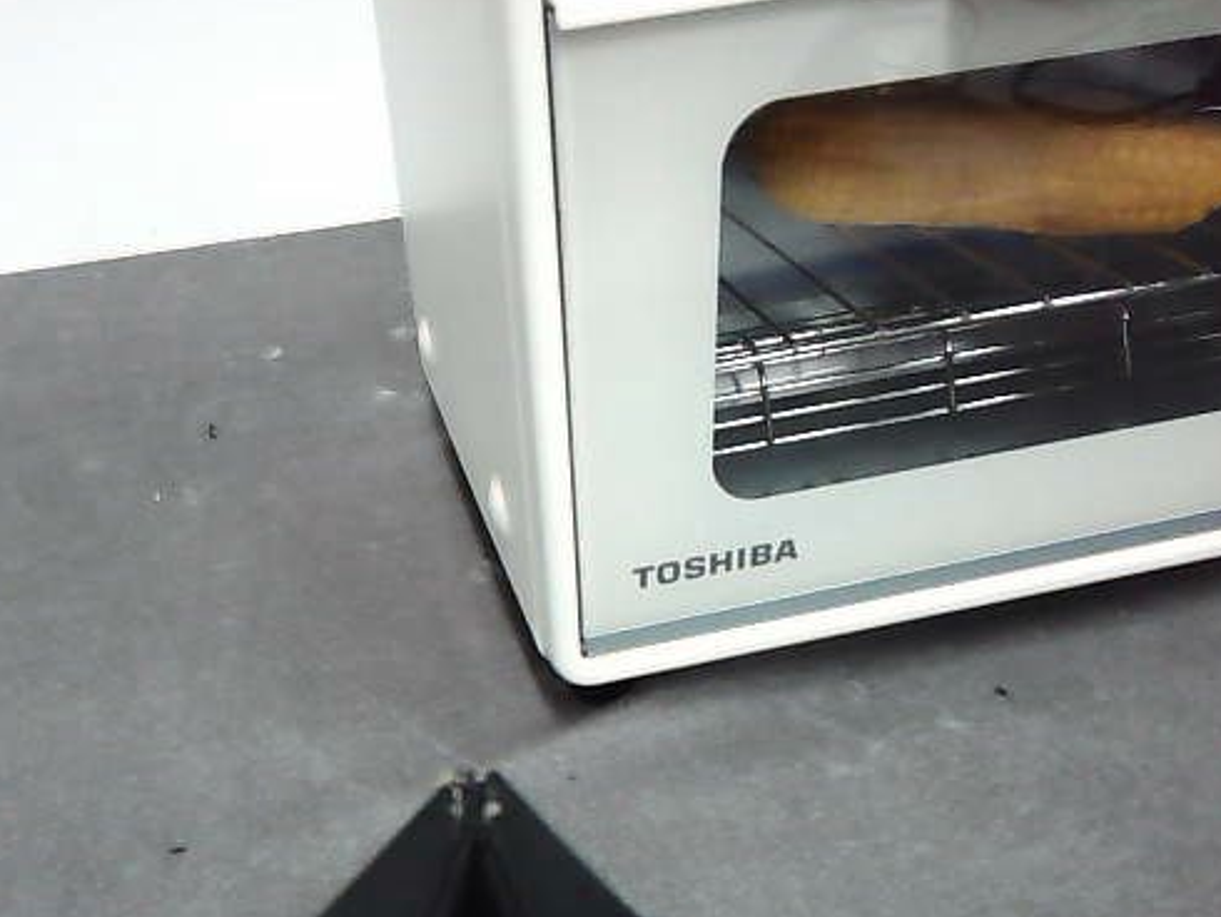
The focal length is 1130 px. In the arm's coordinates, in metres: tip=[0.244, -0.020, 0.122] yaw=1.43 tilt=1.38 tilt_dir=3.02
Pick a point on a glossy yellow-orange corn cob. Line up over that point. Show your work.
Glossy yellow-orange corn cob: at (1140, 163)
Going straight down, the gripper lands: below the picture
Offset right in the picture ~ 0.155 m
Offset up in the picture ~ 0.184 m
Picture right, in the arm's axes = (cos(yaw), sin(yaw)) = (cos(1.43), sin(1.43)) = (0.140, 0.990)
Picture up, in the arm's axes = (-sin(yaw), cos(yaw)) = (-0.990, 0.140)
Move = offset right * picture right + offset up * picture up = 0.155 * (0.140, 0.990) + 0.184 * (-0.990, 0.140) = (-0.160, 0.179) m
New position = tip + move = (0.244, -0.020) + (-0.160, 0.179) = (0.084, 0.159) m
Distance to move = sqrt((-0.160)**2 + 0.179**2) = 0.240 m
Lined up before moving (within 0.02 m)? 0.240 >= 0.02, so no
